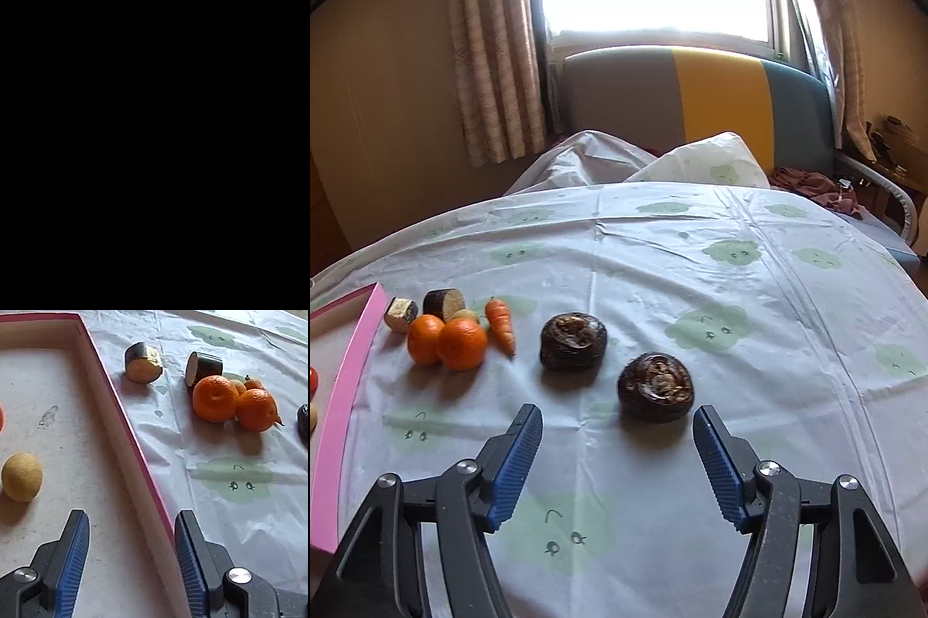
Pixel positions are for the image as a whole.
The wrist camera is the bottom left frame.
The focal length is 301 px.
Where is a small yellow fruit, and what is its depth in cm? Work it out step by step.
Pixel: (22, 477)
Endpoints: (22, 452), (22, 503)
Apparent span = 503 − 452 = 51 px
True span ≈ 3.0 cm
Depth = focal length × true span / apparent span = 301 × 3.0 / 51 = 17.7 cm
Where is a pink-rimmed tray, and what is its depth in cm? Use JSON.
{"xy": [118, 415], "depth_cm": 20.5}
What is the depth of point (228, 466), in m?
0.230
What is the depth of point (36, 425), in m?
0.214
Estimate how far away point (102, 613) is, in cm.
14.2
